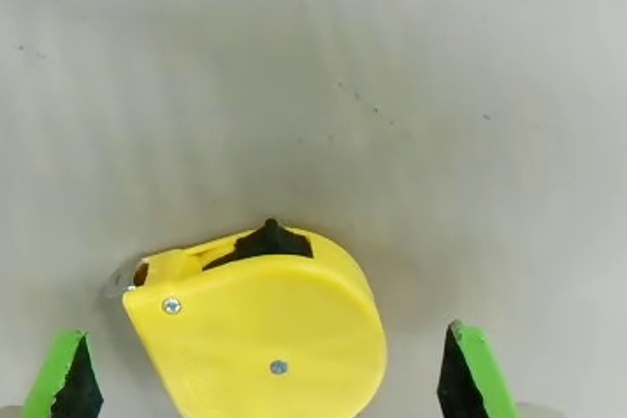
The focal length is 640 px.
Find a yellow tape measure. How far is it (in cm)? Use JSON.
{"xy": [259, 345], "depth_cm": 14.6}
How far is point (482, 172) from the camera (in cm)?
15.7
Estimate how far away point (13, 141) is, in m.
0.151
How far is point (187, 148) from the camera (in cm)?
15.3
